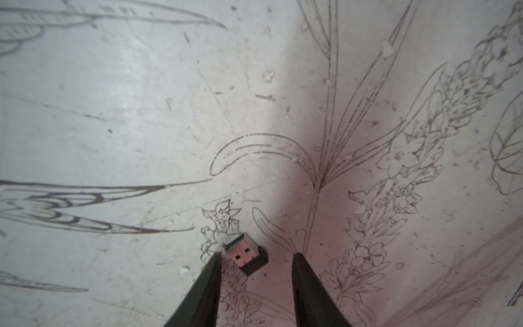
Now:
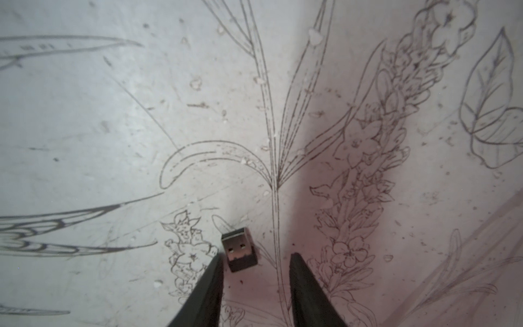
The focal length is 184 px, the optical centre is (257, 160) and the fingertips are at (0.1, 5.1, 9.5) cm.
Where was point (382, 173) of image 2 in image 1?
[414, 186]
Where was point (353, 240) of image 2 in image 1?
[375, 245]
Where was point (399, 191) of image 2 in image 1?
[424, 205]
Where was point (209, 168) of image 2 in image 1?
[261, 161]
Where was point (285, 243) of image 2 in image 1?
[313, 242]
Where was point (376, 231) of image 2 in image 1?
[396, 240]
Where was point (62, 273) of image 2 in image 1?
[89, 250]
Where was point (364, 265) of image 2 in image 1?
[378, 270]
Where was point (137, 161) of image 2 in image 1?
[192, 144]
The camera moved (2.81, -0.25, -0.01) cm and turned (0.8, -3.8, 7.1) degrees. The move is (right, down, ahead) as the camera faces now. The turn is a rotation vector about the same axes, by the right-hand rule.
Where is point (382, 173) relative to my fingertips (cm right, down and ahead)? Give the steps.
Match in image 1: (414, 186)
Lens distortion: small
Corrected for the turn = (414, 186) rotated by (-0.8, 3.8, -7.1) degrees = (439, 169)
Parallax in x = 439 - 382 = 57 px
Pixels from centre = 439 - 257 = 182 px
Depth = (focal length * move right - pixels from centre * move ahead) / parallax = (184 * 2.81 - 182 * (-0.01)) / 57 = (517.04 - (-1.82)) / 57 = 518.86 / 57 = 9.1 cm
Right of the camera = (x - centre x) * depth / focal length = (382 - 257) * 9.1 / 184 = 6.2 cm
Down from the camera = (y - centre y) * depth / focal length = (173 - 160) * 9.1 / 184 = 0.6 cm
Offset = (right, down, depth) - fingertips = (6.2, 0.6, 9.1) - (0.1, 5.1, 9.5) = (6.1, -4.5, -0.4) cm
Between the fingers? no
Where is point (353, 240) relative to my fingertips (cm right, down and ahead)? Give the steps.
Match in image 1: (375, 245)
Lens distortion: small
Corrected for the turn = (375, 245) rotated by (-0.8, 3.8, -7.1) degrees = (404, 235)
Parallax in x = 404 - 353 = 51 px
Pixels from centre = 404 - 257 = 147 px
Depth = (focal length * move right - pixels from centre * move ahead) / parallax = (184 * 2.81 - 147 * (-0.01)) / 51 = (517.04 - (-1.47)) / 51 = 518.51 / 51 = 10.2 cm
Right of the camera ~ 5.4 cm
Down from the camera ~ 4.1 cm
Offset = (right, down, depth) - fingertips = (5.4, 4.1, 10.2) - (0.1, 5.1, 9.5) = (5.3, -1.0, 0.7) cm
Between the fingers? no
